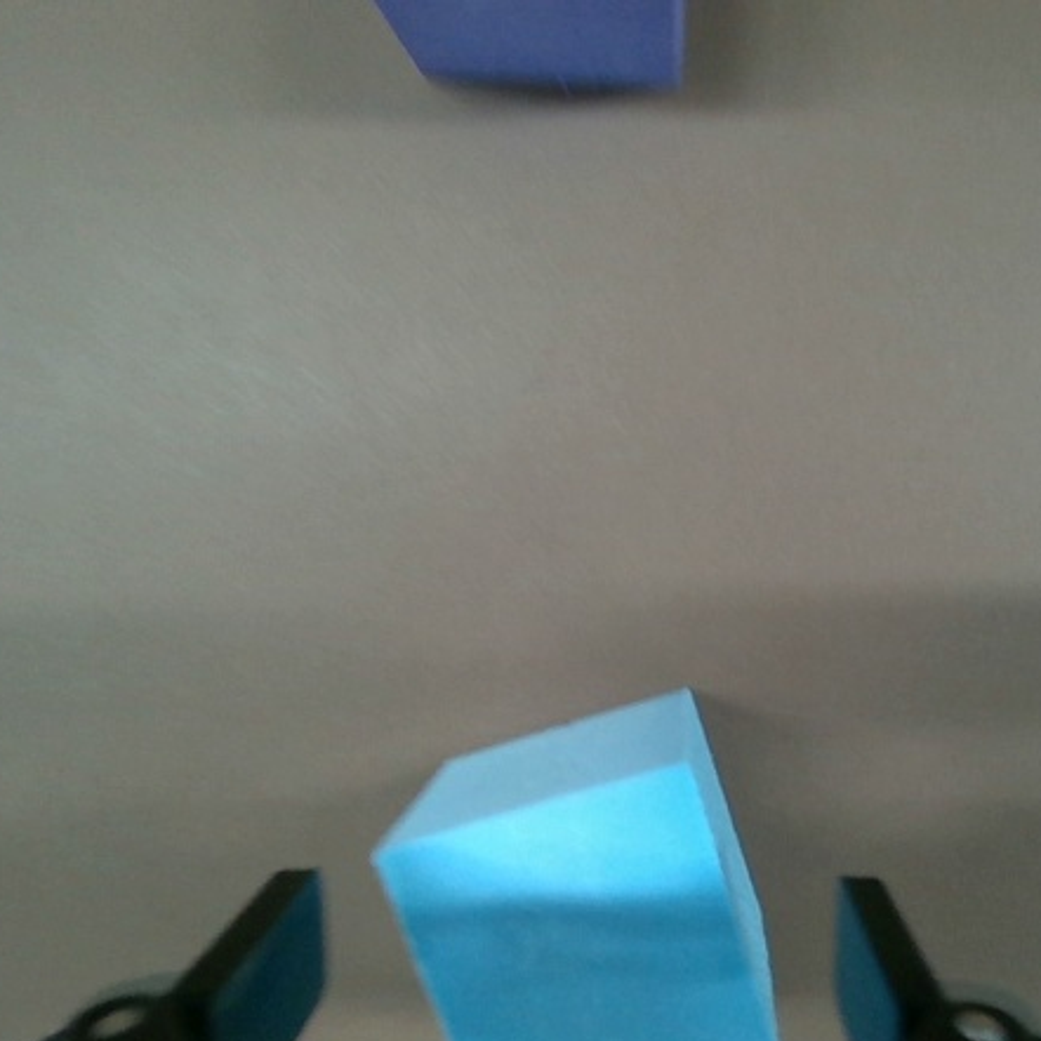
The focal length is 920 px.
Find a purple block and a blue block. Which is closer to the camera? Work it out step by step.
Purple block: pixel (538, 36), depth ≈ 17.7 cm
Blue block: pixel (585, 931), depth ≈ 15.5 cm
Comparison: 15.5 < 17.7
Closer: blue block
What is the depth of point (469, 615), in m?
0.218
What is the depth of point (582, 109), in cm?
20.7
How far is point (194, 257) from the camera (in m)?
0.212
